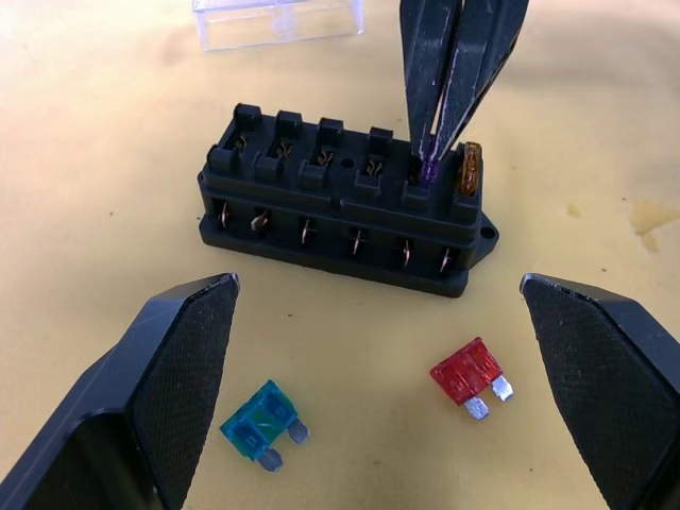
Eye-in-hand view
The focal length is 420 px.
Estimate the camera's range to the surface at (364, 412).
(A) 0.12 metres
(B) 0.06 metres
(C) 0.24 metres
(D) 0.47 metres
A
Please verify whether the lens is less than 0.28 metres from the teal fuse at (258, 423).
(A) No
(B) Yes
B
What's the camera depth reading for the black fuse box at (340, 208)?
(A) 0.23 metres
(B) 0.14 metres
B
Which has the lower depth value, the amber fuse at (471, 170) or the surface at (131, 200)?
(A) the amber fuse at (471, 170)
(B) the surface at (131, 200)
A
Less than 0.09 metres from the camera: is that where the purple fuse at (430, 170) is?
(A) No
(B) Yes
A
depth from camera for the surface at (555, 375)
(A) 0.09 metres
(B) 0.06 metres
A
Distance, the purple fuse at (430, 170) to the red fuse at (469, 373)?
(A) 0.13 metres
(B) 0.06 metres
B
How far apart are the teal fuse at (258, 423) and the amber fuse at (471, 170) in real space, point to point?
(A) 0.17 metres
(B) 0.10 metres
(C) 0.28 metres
B
